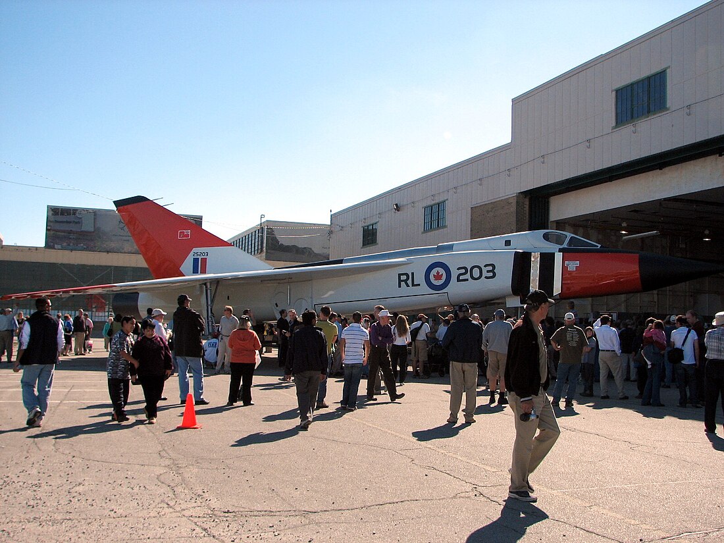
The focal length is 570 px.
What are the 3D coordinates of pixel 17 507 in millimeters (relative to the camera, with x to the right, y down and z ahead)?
(-2554, 1751, 4215)

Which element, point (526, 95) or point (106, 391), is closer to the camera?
point (106, 391)

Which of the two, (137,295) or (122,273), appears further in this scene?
(122,273)

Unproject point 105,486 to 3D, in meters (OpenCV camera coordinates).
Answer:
(-2.17, 1.82, 4.82)

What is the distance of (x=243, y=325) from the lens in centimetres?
945

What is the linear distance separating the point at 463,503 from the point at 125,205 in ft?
64.9

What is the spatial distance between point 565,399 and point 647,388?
148 cm

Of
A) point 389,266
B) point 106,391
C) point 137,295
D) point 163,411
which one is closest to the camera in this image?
point 163,411

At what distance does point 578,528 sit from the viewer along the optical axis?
404 centimetres

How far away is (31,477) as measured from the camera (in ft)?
16.5

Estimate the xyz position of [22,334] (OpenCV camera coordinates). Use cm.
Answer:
(-450, 84, 754)

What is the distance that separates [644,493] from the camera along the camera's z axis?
16.1 ft

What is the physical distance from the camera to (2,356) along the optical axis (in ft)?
56.6

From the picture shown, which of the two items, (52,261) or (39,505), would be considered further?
(52,261)

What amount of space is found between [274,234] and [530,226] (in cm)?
3253

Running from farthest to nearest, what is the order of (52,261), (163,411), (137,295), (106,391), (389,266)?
(52,261) → (137,295) → (389,266) → (106,391) → (163,411)

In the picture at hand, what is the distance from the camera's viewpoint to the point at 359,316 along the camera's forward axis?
31.7 feet

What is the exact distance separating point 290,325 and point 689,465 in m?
8.58

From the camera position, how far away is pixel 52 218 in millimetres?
51875

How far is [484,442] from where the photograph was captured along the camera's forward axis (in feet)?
22.7

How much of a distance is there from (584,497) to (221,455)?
354 centimetres

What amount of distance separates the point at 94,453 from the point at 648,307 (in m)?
25.9

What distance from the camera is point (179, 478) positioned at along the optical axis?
5098mm
